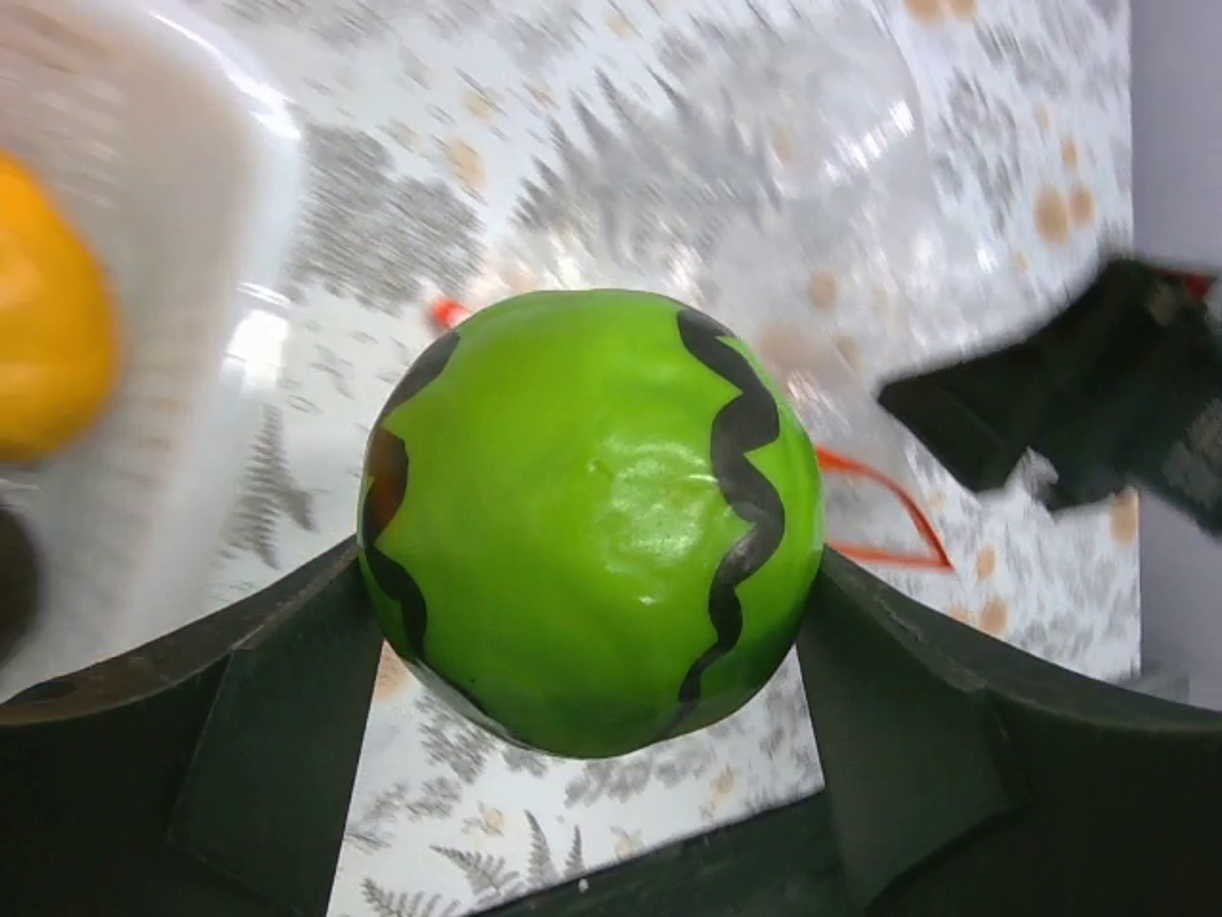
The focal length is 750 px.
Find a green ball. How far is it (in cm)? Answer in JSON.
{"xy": [592, 514], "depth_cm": 10.1}
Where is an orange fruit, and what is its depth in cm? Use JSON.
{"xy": [58, 310], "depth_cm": 19.8}
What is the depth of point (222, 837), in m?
0.082
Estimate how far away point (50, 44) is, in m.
0.177
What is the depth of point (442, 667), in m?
0.112
